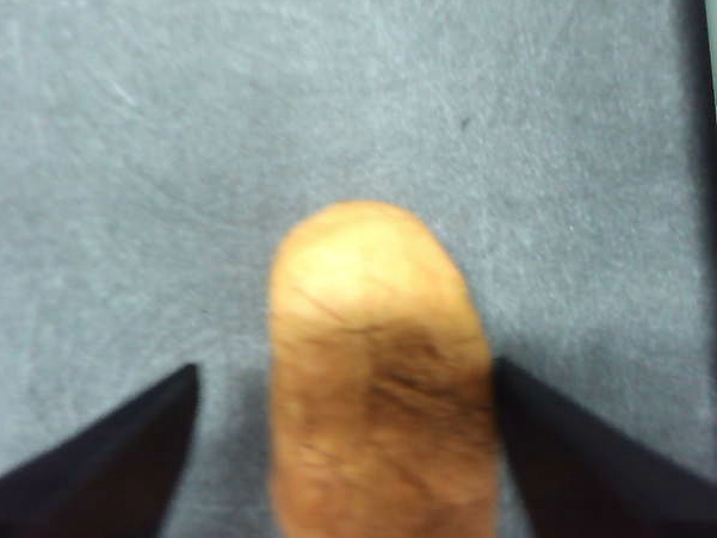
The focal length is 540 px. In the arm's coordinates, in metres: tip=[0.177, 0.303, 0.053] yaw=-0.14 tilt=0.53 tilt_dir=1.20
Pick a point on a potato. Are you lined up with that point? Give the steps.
Potato: at (376, 371)
Spot straight below the gripper: (349, 378)
Error right in the image ≈ 0.004 m
Error up in the image ≈ 0.003 m
Image right, in the arm's axes = (cos(yaw), sin(yaw)) = (cos(-0.14), sin(-0.14)) = (0.990, -0.140)
Image up, in the arm's axes = (-sin(yaw), cos(yaw)) = (0.140, 0.990)
Move = error right · image right + error up · image up = 0.004 · (0.990, -0.140) + 0.003 · (0.140, 0.990) = (0.004, 0.002) m
Target = tip + move = (0.177, 0.303) + (0.004, 0.002) = (0.181, 0.305) m
Length of the move = √(0.004² + 0.002²) = 0.004 m
Lined up (within 0.02 m)? 0.004 < 0.02, so yes
